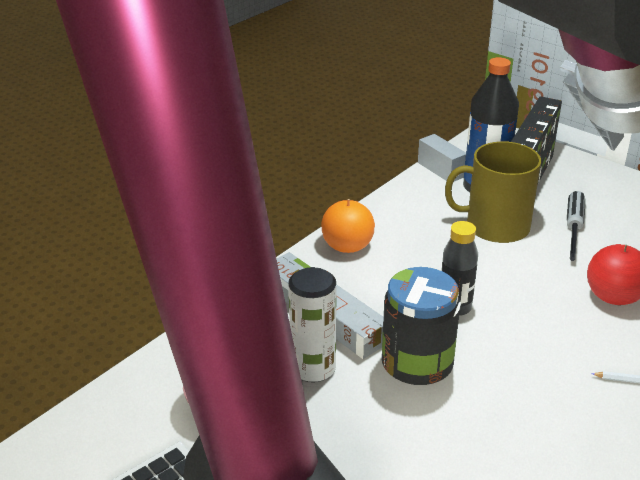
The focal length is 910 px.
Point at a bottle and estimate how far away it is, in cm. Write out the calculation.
Location: (462, 262)
Opposite edges: (442, 266), (476, 270)
Span in pixels = √((476 - 442)² + (270 - 266)²) = 34 px
Real span ≈ 4.1 cm
Depth = focal length · real span / span in pixels = 910 · 4.1 / 34 = 109.7 cm
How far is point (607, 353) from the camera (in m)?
1.097
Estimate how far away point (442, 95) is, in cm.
301.0
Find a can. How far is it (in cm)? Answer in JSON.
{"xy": [313, 322], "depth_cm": 100.0}
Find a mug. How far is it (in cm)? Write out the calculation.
Location: (498, 192)
Opposite edges: (483, 238), (498, 142)
Span in pixels = √((498 - 483)² + (238 - 142)²) = 97 px
Real span ≈ 13.8 cm
Depth = focal length · real span / span in pixels = 910 · 13.8 / 97 = 129.5 cm
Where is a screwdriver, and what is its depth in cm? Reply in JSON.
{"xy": [575, 218], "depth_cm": 129.4}
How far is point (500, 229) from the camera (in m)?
1.271
